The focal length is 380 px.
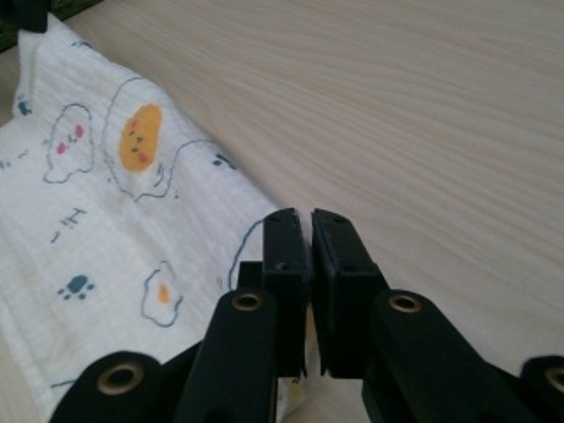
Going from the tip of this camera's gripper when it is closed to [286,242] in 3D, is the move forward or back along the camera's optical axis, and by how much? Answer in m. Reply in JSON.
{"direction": "back", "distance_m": 0.025}

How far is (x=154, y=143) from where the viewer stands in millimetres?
178

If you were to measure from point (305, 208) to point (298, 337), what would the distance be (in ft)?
0.427

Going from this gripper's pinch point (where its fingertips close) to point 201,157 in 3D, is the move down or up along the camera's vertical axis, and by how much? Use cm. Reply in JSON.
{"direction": "up", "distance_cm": 2.9}

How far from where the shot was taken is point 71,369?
16.4cm

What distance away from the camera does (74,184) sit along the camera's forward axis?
0.226 m

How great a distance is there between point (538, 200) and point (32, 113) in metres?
0.315

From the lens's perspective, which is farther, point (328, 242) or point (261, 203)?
point (261, 203)

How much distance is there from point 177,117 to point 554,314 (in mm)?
180

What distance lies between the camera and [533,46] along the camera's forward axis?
25.5 cm

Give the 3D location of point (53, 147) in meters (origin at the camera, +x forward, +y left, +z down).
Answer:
(0.248, 0.152, -0.043)

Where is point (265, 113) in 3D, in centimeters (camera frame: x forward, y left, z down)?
(25.3, 1.1, -6.5)

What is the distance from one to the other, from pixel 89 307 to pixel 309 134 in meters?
0.154

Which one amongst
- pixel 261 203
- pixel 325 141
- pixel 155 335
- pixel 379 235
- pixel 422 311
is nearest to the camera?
pixel 422 311

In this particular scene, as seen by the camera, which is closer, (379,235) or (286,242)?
(286,242)

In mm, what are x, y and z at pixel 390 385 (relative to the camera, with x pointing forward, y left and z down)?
(66, -18, 30)

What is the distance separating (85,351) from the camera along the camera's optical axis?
16.7 centimetres

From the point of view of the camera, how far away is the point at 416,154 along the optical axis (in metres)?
0.215

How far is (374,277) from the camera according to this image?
0.246 feet

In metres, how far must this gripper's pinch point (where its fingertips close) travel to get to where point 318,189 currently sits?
0.101

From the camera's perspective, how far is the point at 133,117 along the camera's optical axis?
0.191 meters

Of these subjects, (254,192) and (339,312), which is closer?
(339,312)

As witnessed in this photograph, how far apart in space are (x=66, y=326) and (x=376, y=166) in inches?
6.99

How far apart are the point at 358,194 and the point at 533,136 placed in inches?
3.96

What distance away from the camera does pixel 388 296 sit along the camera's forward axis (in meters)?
0.073

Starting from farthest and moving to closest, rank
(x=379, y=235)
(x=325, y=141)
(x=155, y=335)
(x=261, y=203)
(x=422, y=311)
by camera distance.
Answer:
(x=325, y=141), (x=379, y=235), (x=155, y=335), (x=261, y=203), (x=422, y=311)

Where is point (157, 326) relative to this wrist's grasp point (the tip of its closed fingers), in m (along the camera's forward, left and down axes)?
(0.053, 0.059, 0.044)
